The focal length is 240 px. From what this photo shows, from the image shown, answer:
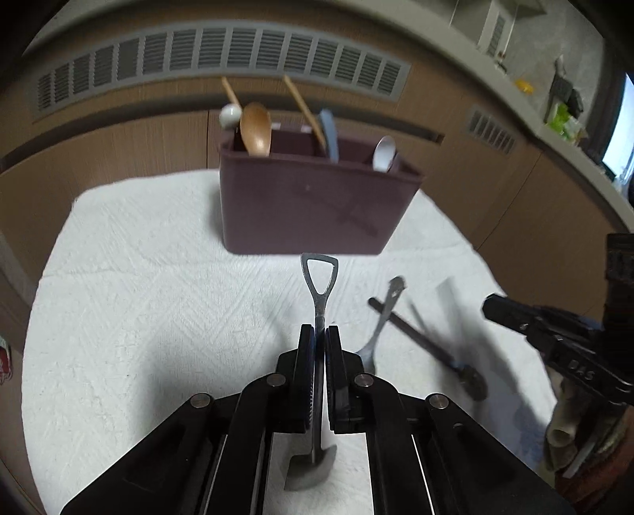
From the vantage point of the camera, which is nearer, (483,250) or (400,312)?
(400,312)

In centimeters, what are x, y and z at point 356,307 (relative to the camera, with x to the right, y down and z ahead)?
(3.6, 3.6, 22.1)

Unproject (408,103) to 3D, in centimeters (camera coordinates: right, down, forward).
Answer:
(15.6, -28.3, 32.8)

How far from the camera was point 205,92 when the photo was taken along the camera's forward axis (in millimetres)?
228

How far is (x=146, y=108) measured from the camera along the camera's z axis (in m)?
0.210

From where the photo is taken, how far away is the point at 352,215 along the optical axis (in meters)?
0.221

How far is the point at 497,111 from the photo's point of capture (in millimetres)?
369

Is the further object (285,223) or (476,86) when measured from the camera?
(476,86)

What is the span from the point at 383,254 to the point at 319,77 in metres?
0.260

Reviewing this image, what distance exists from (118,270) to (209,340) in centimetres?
12.1

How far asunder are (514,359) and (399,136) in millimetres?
405

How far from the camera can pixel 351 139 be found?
235 millimetres

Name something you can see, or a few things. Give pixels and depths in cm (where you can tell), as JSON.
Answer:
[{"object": "dark maroon utensil caddy", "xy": [312, 206], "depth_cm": 20.3}, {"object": "white spoon", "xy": [384, 153], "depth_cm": 23.9}, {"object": "wooden spoon", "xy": [256, 129], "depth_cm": 19.0}, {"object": "blue handle", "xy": [331, 134], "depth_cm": 22.0}, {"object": "metal shovel-shaped spoon", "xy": [319, 285]}, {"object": "white towel", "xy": [138, 317], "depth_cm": 15.8}]

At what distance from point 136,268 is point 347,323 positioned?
205mm

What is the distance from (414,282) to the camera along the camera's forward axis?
10.31 inches

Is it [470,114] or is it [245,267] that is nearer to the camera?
[245,267]

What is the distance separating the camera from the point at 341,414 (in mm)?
67

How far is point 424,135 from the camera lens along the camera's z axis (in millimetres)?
400
